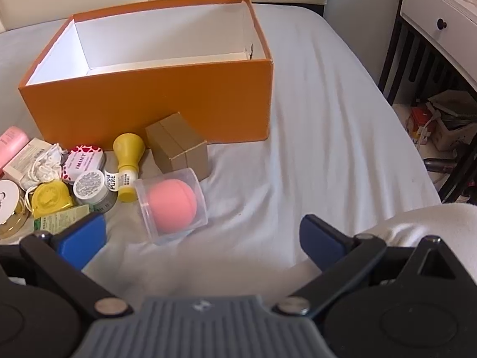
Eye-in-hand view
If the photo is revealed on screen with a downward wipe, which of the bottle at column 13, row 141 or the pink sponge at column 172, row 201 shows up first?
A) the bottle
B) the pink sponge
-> A
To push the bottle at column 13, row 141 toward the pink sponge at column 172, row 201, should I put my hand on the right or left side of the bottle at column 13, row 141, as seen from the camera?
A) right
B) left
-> B
